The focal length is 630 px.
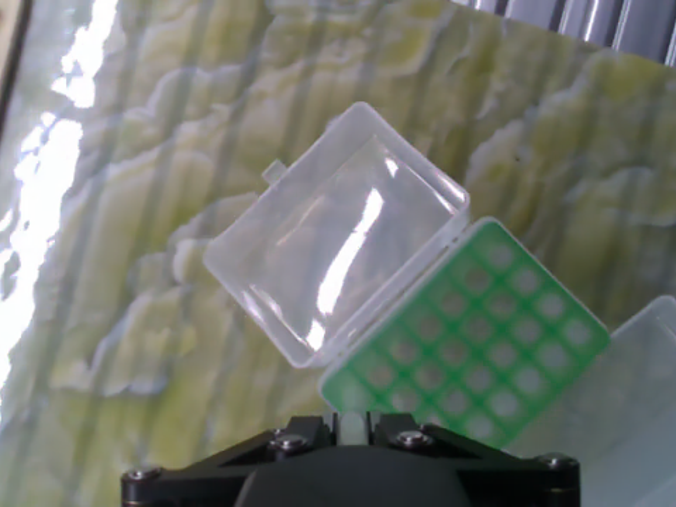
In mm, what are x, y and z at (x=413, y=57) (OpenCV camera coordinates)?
(52, -137, 440)

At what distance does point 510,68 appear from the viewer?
438 millimetres

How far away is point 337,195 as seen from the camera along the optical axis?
0.441m

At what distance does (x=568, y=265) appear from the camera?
17.29 inches

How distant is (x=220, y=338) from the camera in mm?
448

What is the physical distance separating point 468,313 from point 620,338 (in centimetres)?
18.4

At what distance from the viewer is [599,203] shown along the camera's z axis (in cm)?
43.8

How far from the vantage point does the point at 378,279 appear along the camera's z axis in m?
0.438

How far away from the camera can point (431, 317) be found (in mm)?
309

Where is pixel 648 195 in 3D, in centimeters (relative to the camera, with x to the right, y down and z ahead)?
(21.6, -4.1, 43.7)

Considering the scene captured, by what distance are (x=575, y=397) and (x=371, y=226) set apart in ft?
0.607

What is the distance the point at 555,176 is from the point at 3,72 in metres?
0.386

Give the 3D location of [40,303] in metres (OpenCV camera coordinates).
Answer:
(-0.206, 0.035, 0.451)

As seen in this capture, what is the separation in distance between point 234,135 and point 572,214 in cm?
24.2

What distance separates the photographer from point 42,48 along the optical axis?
1.472 ft

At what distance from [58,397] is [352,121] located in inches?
11.01

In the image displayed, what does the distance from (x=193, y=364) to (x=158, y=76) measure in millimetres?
201

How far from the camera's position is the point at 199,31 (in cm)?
44.5
